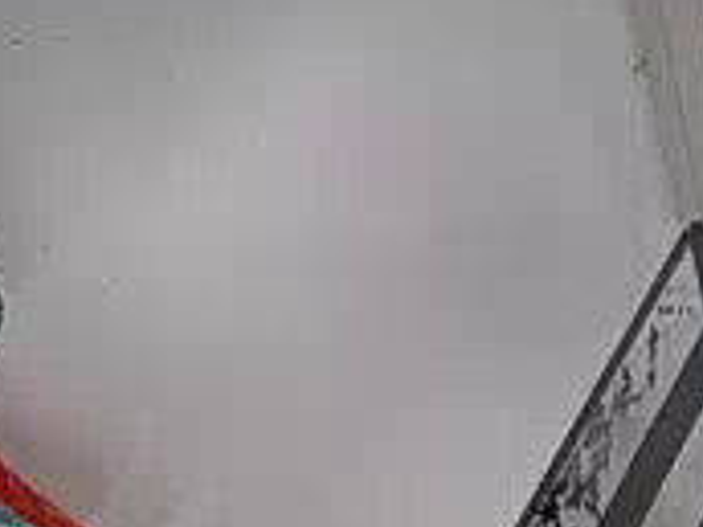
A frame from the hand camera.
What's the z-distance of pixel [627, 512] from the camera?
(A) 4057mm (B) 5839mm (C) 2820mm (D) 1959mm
(C) 2820mm
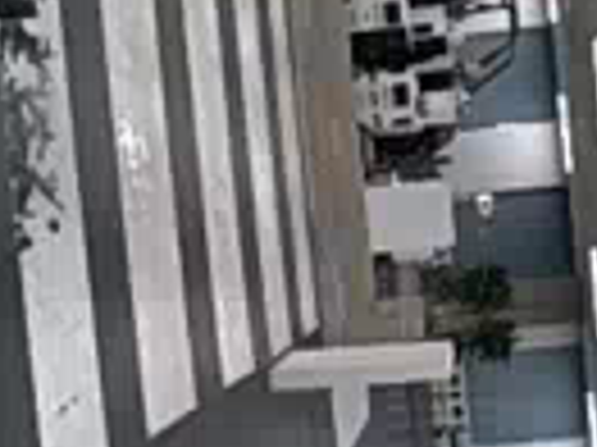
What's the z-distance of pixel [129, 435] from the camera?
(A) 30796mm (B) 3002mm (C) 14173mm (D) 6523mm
(B) 3002mm
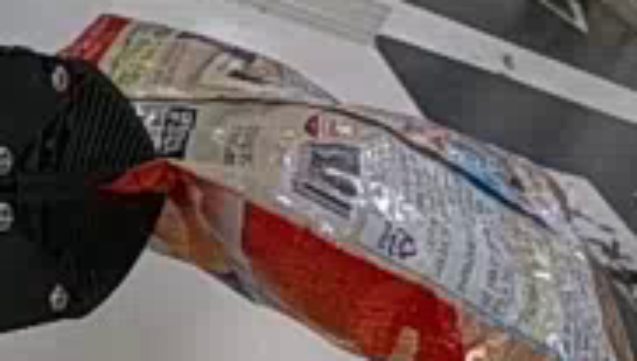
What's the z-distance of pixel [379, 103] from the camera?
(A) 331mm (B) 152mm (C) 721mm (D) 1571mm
(C) 721mm
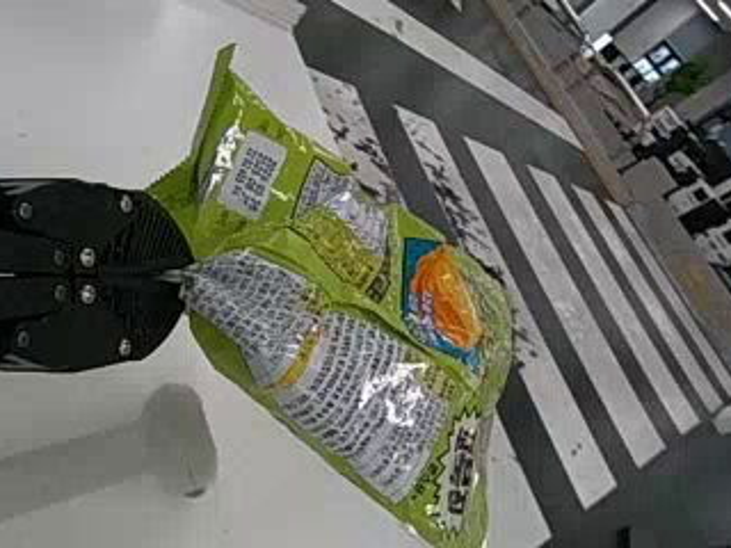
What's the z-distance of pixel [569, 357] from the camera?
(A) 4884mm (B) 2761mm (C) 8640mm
(B) 2761mm
